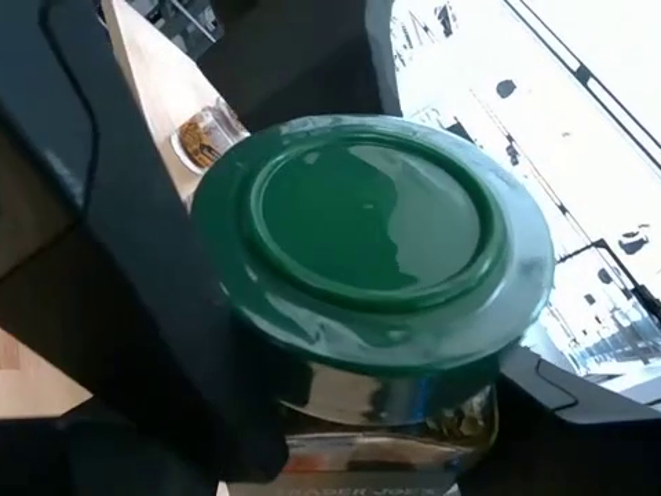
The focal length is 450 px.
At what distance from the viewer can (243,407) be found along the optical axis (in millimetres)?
55

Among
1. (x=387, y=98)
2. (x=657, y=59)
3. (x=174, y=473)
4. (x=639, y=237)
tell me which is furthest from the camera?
(x=639, y=237)

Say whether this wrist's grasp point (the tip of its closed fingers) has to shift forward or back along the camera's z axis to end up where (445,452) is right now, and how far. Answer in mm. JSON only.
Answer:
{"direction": "back", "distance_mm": 40}

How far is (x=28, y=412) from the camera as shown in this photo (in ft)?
0.936

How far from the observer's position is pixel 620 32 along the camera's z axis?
2697 mm

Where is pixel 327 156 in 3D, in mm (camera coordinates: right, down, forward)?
(-1, -15, 72)

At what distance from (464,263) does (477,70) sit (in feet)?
10.531

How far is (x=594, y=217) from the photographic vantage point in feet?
9.577

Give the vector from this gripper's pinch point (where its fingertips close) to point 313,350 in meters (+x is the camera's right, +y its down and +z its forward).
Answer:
(-0.002, -0.007, -0.058)

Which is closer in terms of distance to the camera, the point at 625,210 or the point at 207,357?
the point at 207,357

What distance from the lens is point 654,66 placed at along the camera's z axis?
105.59 inches

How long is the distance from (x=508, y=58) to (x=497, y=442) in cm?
323.4

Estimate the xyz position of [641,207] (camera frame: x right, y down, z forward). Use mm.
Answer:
(1842, -242, 2845)

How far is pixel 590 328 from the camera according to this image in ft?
9.857

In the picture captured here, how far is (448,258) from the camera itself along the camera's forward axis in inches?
2.47

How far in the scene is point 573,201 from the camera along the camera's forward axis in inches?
115.61

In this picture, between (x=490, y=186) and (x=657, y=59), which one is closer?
(x=490, y=186)

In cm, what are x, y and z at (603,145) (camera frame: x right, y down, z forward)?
(163.2, -61.6, 284.5)

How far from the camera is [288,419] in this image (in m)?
0.062

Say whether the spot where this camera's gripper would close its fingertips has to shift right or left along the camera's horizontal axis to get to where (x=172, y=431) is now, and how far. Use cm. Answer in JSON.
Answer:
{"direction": "left", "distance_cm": 2.0}

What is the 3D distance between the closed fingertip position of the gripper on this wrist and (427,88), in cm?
314.9

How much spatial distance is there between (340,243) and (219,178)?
0.071 feet

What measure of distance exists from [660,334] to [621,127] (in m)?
1.283

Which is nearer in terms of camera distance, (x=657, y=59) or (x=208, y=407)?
(x=208, y=407)

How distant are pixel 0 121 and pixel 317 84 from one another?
89 mm

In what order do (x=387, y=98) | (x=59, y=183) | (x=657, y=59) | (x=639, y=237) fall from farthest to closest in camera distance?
(x=639, y=237) → (x=657, y=59) → (x=387, y=98) → (x=59, y=183)
